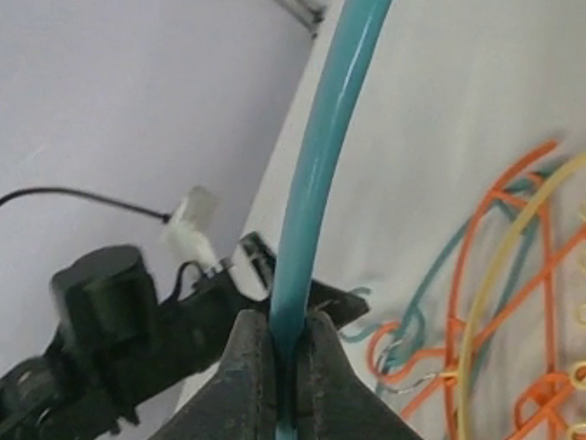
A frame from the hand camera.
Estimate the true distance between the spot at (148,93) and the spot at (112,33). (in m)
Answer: About 0.088 m.
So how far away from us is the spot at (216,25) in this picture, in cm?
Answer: Close to 107.2 cm.
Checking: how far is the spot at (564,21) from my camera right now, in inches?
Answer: About 30.4 in from the camera.
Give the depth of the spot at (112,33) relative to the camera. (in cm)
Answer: 96.6 cm from the camera.
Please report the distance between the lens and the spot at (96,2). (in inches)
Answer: Roughly 37.4 in from the viewpoint.
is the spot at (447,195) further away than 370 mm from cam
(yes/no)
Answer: Yes.
